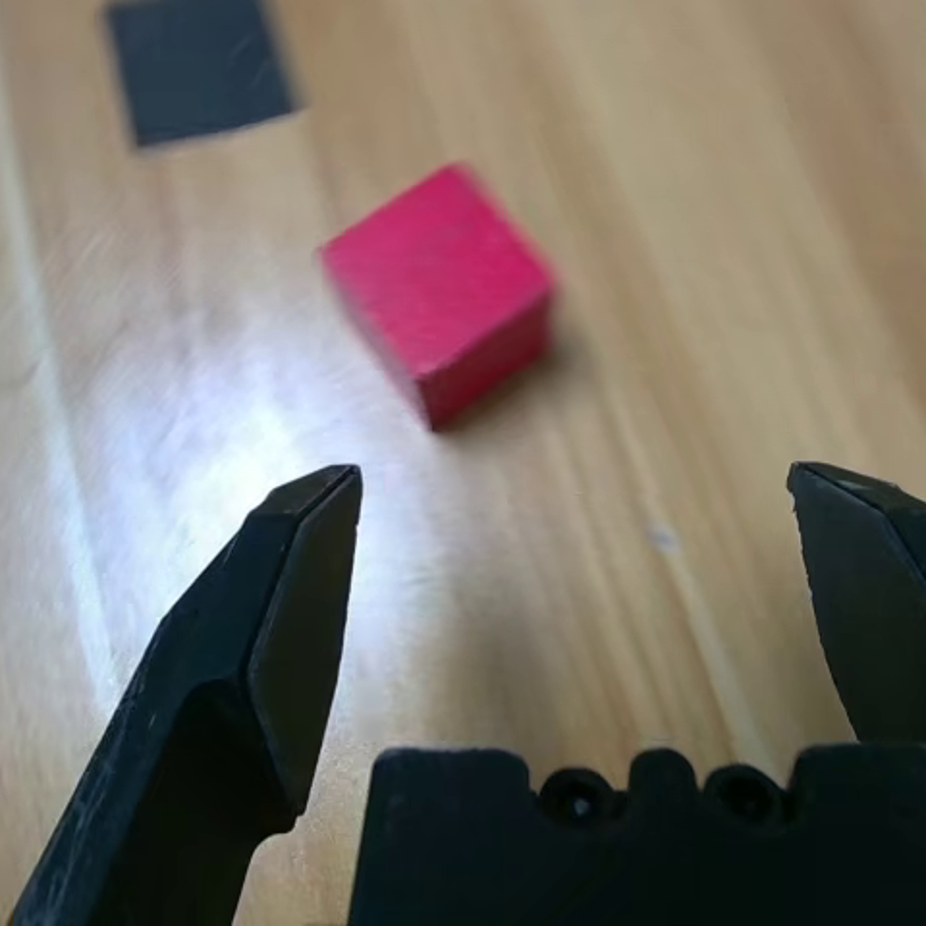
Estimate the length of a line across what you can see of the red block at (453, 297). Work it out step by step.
Actual size ≈ 4.8 cm
Edge pixels: (390, 203), (506, 377)
Apparent size = √((506 - 390)² + (377 - 203)²) = 209 px
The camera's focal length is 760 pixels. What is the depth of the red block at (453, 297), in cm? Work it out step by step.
Depth = focal length · actual size / apparent size = 760 · 4.8 / 209 = 17.5 cm
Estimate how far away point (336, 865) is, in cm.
16.3
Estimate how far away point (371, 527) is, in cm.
18.3
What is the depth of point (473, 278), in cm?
16.3
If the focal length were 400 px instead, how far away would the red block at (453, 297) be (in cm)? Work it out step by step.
Depth = focal length · actual size / apparent size = 400 · 4.8 / 209 = 9.2 cm
